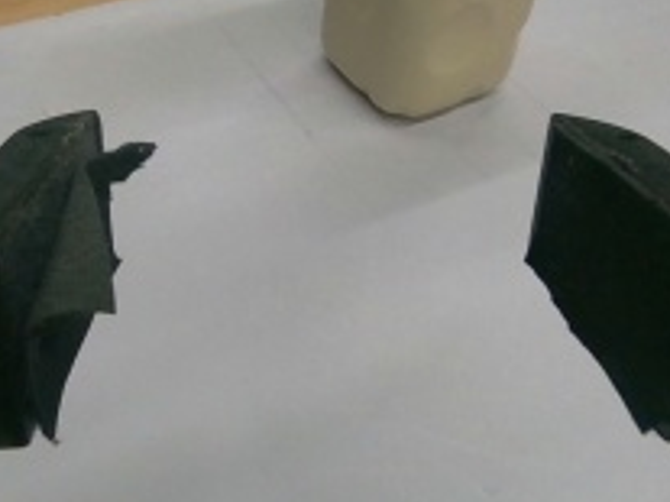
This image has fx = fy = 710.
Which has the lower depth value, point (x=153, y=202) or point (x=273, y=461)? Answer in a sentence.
Point (x=153, y=202) and point (x=273, y=461) differ in depth, and the closer of them is point (x=273, y=461).
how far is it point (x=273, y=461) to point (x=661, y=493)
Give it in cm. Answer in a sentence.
Measured point to point, point (x=273, y=461) and point (x=661, y=493) are 12.7 centimetres apart.
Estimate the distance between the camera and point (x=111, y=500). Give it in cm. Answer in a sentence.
Relative to the camera, point (x=111, y=500) sits at a depth of 22.0 centimetres.
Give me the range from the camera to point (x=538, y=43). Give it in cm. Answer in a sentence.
In camera coordinates, point (x=538, y=43) has a depth of 40.5 centimetres.
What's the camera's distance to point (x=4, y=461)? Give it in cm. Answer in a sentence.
The picture puts point (x=4, y=461) at a depth of 22.3 centimetres.
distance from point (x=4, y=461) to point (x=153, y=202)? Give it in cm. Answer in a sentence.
In the real scene, point (x=4, y=461) and point (x=153, y=202) are separated by 12.1 centimetres, point to point.
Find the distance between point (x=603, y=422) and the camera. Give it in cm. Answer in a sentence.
From the lens, point (x=603, y=422) is about 25.5 centimetres away.
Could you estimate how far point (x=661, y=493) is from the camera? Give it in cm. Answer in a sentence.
Point (x=661, y=493) has a depth from the camera of 24.1 centimetres.
